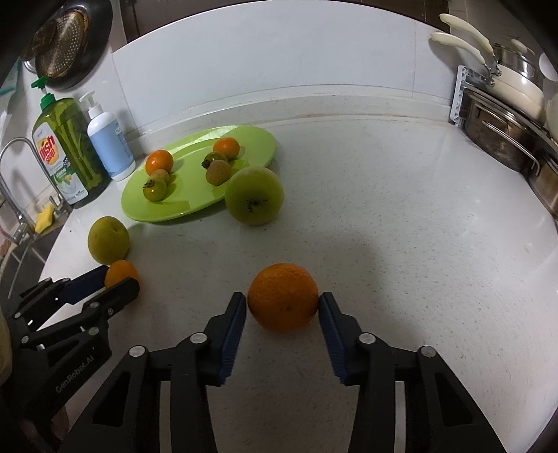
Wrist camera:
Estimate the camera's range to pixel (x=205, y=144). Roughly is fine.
31 cm
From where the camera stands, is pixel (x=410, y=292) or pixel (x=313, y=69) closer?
pixel (x=410, y=292)
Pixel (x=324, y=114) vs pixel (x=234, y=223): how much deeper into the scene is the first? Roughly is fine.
16 cm
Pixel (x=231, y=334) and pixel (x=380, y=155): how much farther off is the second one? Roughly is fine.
17 cm
